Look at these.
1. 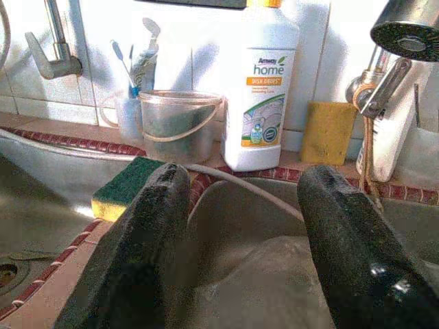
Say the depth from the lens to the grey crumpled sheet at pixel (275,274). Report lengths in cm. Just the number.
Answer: 33.7
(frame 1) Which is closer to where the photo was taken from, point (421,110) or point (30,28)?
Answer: point (421,110)
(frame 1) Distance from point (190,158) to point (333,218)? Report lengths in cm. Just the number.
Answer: 30.8
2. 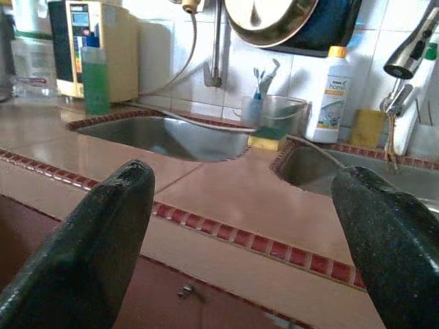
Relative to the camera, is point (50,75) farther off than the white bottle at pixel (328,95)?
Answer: yes
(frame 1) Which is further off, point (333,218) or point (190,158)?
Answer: point (190,158)
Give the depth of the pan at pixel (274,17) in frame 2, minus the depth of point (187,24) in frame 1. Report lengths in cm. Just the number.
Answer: 24.1
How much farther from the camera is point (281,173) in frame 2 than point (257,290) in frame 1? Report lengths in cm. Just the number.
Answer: 16.4
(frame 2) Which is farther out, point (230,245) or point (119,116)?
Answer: point (119,116)
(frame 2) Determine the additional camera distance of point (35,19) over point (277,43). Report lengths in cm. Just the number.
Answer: 17.7
